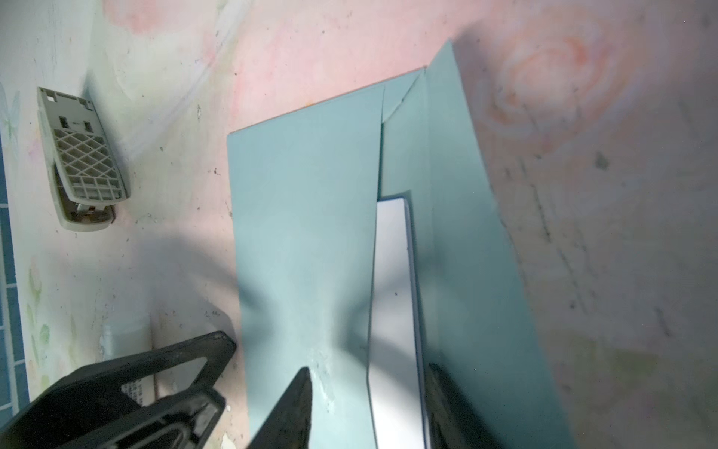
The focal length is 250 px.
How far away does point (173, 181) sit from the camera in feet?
0.558

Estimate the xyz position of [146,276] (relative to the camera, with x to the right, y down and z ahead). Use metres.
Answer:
(-0.171, 0.030, 0.197)

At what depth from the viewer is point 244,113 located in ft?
0.442

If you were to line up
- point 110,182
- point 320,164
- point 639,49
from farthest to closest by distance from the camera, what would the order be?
point 110,182
point 320,164
point 639,49

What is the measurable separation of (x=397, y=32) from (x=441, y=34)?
0.055 ft

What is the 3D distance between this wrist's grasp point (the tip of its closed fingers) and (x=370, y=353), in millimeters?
14

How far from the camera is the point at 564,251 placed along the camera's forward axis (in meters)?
0.076

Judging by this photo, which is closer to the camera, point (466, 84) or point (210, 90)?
point (466, 84)

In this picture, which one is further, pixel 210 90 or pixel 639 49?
pixel 210 90

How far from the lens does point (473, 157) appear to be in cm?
8.5

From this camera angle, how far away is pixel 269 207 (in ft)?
0.429

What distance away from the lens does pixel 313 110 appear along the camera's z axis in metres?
0.114

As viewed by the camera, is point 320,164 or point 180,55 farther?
point 180,55

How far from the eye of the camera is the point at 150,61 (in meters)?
0.173

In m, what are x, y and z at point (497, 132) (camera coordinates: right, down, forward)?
(0.043, -0.031, 0.082)

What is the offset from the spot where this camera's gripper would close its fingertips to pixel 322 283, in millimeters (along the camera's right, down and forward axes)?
(-19, -29, 23)

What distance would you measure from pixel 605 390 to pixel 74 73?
1.350 ft

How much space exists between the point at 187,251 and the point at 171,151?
0.064 metres

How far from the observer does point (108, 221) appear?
0.210 m

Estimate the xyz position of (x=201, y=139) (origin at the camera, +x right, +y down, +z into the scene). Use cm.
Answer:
(-9.9, -5.4, 15.3)

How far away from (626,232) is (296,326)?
0.421ft

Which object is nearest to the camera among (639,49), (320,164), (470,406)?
(639,49)

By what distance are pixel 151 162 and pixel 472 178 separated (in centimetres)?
21.6

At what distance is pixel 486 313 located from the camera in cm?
8.6

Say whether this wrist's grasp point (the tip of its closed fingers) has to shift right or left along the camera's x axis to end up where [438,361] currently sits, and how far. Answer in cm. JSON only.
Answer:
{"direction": "right", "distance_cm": 2.8}

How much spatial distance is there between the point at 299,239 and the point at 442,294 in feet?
0.227

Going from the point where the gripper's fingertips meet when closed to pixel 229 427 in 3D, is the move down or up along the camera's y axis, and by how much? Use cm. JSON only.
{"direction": "down", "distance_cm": 6.3}
